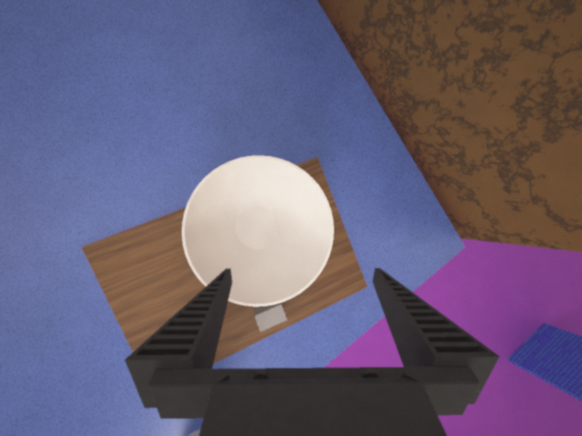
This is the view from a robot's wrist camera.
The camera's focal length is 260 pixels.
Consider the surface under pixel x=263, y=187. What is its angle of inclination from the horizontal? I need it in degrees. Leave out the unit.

50

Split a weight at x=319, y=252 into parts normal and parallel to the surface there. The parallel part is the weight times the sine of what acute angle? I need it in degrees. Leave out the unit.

64

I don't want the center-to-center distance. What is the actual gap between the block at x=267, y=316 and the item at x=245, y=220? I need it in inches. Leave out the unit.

2.0

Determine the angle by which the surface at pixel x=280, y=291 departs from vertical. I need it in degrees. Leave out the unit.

27

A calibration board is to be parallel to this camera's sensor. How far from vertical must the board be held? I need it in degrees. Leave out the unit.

79

